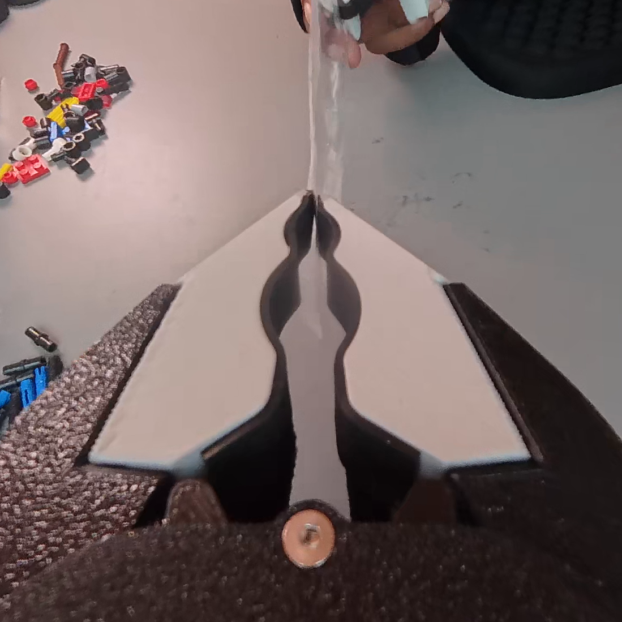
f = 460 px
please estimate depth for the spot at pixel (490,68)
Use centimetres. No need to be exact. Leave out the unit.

27

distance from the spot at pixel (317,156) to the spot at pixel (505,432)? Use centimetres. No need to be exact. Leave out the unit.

10

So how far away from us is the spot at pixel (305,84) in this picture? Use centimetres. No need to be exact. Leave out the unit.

29

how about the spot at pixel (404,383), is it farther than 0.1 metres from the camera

nope

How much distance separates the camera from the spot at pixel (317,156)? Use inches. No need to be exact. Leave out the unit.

5

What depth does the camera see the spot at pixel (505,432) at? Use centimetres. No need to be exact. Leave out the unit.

7

